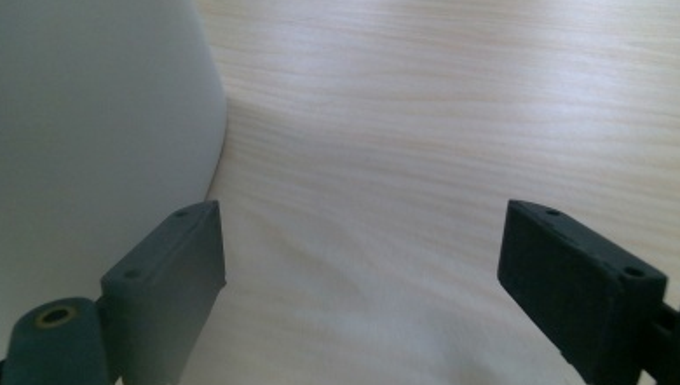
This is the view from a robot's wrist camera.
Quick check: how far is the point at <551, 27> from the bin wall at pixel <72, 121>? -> approximately 254 mm
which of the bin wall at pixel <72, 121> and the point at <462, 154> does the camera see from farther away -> the point at <462, 154>
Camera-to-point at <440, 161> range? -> approximately 177 mm
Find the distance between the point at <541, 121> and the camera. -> approximately 187 mm
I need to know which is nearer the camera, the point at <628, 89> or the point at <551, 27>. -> the point at <628, 89>
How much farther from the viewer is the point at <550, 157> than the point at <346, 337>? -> approximately 39 mm
